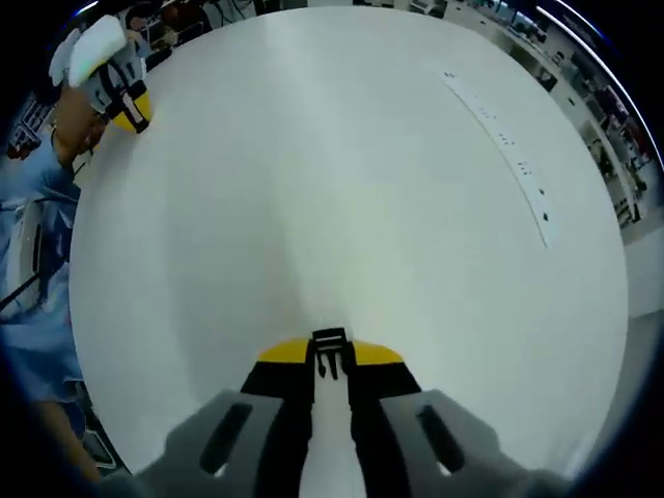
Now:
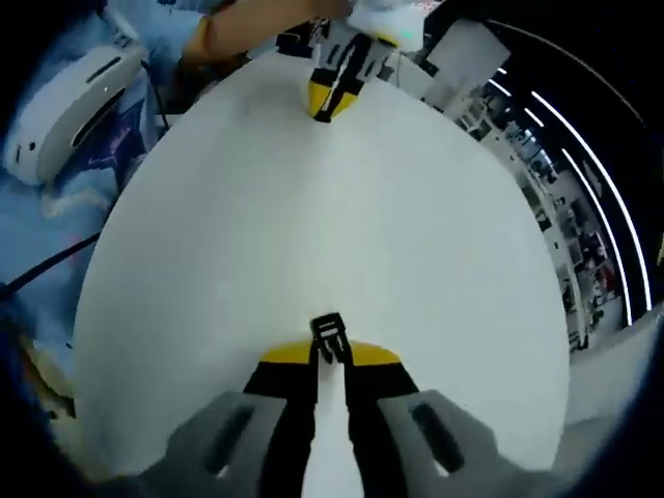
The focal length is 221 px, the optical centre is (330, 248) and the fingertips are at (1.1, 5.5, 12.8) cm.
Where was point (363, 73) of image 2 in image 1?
[130, 77]
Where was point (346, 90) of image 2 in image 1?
[135, 97]
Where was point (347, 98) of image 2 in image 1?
[140, 102]
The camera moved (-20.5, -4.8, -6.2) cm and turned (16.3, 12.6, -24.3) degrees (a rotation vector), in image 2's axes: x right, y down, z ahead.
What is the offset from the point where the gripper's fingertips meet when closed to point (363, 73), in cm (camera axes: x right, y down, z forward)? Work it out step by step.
Match in image 1: (130, 77)
Lens distortion: too large to triangulate
Estimated depth ≈ 19.4 cm
Right of the camera ≈ 3.8 cm
Down from the camera ≈ -20.3 cm
Offset = (right, down, depth) - fingertips = (3.8, -20.3, 19.4) - (1.1, 5.5, 12.8) = (2.7, -25.8, 6.6) cm
Between the fingers? no
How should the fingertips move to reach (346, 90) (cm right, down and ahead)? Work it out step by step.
Match in image 1: (135, 97)
Lens distortion: too large to triangulate
Estimated depth ≈ 21.5 cm
Right of the camera ≈ 1.9 cm
Down from the camera ≈ -18.8 cm
Offset = (right, down, depth) - fingertips = (1.9, -18.8, 21.5) - (1.1, 5.5, 12.8) = (0.8, -24.3, 8.7) cm
Between the fingers? no
